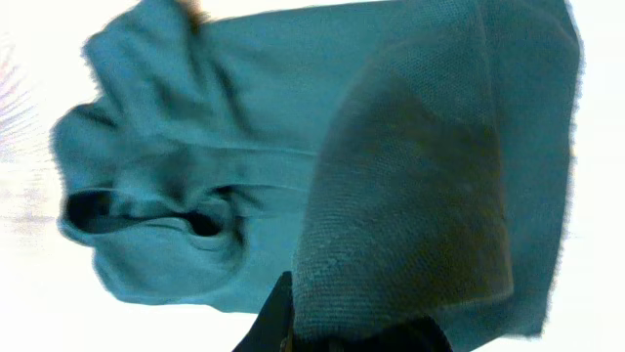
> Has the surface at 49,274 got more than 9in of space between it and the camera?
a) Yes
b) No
a
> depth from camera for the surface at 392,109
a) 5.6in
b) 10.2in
a
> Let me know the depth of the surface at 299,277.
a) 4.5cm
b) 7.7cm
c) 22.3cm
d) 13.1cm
b
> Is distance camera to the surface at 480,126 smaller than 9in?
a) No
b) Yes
b
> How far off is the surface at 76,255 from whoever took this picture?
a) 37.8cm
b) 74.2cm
a
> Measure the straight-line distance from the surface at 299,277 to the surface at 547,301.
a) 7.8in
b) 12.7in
a
